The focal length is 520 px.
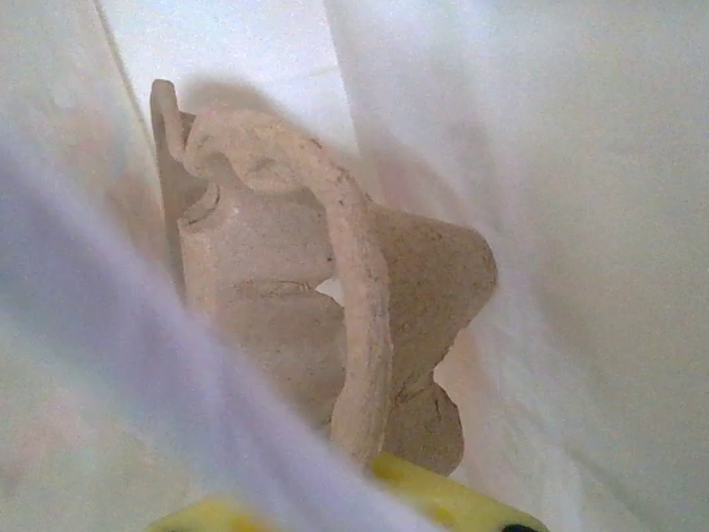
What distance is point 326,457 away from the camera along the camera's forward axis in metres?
0.085

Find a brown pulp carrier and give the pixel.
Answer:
(303,297)

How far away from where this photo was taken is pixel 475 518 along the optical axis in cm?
6.6

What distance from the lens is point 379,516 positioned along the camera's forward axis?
0.069 meters

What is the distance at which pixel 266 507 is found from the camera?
7.2 centimetres

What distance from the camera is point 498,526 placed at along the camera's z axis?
0.210ft

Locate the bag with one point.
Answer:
(567,152)
